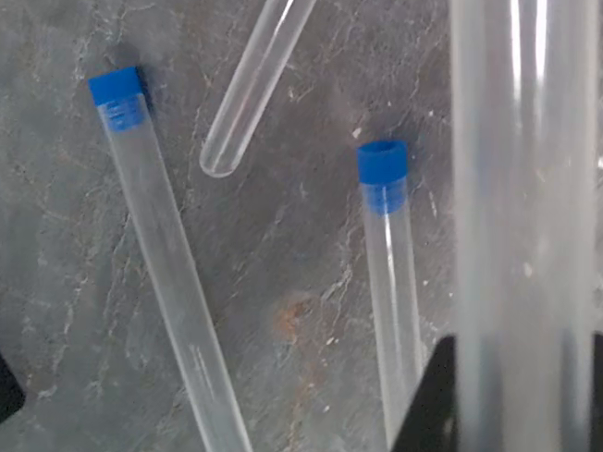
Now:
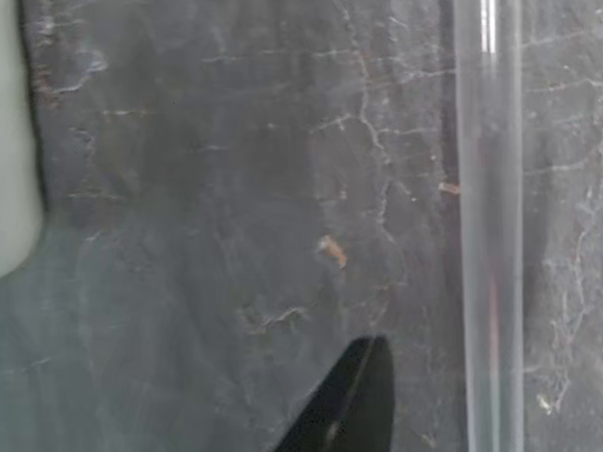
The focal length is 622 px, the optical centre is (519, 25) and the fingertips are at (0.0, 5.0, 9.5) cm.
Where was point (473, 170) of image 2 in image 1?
out of view
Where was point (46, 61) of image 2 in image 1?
out of view
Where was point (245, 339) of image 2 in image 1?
out of view
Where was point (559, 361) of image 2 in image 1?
[312, 71]
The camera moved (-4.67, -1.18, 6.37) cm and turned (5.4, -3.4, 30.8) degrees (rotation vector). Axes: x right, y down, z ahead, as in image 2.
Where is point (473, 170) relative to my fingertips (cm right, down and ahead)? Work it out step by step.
Same point in image 1: out of view, so can't triangulate
Depth ≈ 15.2 cm
Right of the camera ≈ -1.1 cm
Down from the camera ≈ 3.3 cm
From the fingertips = (right, down, depth) - fingertips = (-1.1, 3.3, 15.2) - (0.0, 5.0, 9.5) = (-1.1, -1.7, 5.7) cm
Would the fingertips close on that exact spot? no
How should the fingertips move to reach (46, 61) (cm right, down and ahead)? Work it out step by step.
Same point in image 1: out of view, so can't triangulate
Depth ≈ 18.0 cm
Right of the camera = (x - centre x) · depth / focal length = (46 - 519) · 18.0 / 622 = -13.7 cm
Down from the camera = (y - centre y) · depth / focal length = (61 - 25) · 18.0 / 622 = 1.0 cm
From the fingertips = (right, down, depth) - fingertips = (-13.7, 1.0, 18.0) - (0.0, 5.0, 9.5) = (-13.7, -4.0, 8.5) cm
Would the fingertips close on that exact spot? no
